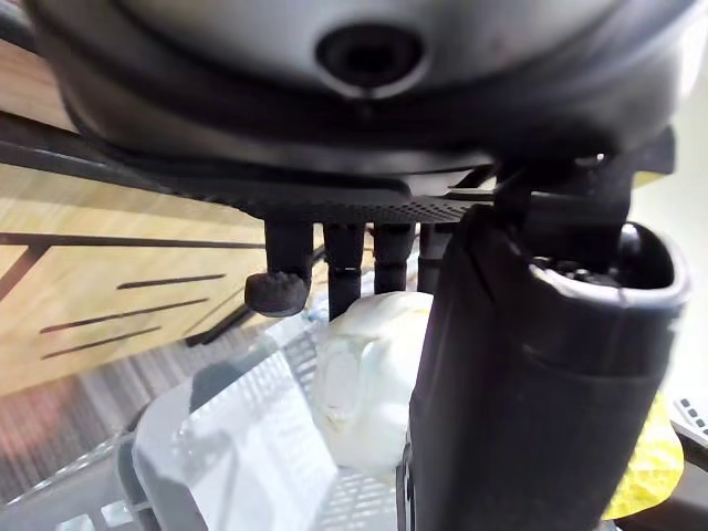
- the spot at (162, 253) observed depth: 16.1 in
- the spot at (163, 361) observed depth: 30.3 in
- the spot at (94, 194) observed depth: 9.8 in
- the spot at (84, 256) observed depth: 12.4 in
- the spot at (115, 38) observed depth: 1.5 in
